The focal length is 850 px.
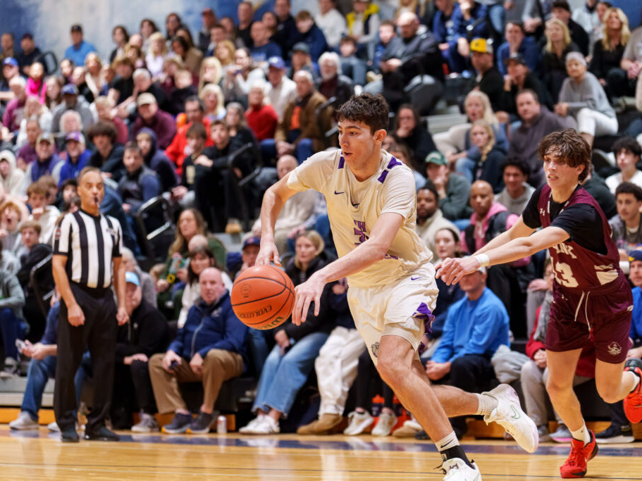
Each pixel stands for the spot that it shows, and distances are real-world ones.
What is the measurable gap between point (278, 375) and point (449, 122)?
4.97m

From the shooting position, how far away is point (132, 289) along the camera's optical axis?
29.4ft

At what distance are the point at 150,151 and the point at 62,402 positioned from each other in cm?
558

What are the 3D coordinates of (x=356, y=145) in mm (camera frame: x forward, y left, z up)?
(4350, -183, 484)

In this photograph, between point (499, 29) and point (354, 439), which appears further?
point (499, 29)

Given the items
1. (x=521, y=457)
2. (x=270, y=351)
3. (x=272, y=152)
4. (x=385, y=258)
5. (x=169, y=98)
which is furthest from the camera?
(x=169, y=98)

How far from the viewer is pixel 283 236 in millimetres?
10012

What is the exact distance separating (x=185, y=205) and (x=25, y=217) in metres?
2.23

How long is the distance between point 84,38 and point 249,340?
12.3 metres

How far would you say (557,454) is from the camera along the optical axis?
6.04 metres

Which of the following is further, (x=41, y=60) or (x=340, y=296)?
(x=41, y=60)

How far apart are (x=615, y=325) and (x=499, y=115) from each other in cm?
583

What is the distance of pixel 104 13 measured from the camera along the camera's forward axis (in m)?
18.5

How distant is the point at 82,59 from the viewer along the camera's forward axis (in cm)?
1801

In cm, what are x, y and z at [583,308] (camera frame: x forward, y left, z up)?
(492, -152, -39)

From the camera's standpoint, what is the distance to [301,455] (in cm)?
613

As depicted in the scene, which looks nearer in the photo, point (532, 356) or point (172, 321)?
point (532, 356)

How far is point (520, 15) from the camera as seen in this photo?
475 inches

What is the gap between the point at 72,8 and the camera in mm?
18939

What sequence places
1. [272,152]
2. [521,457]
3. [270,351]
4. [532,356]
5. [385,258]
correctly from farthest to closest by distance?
1. [272,152]
2. [270,351]
3. [532,356]
4. [521,457]
5. [385,258]

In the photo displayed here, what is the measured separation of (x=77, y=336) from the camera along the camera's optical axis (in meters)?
7.33

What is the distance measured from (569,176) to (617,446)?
2.73 meters

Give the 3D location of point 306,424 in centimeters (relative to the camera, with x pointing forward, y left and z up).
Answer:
(821, 14, -177)
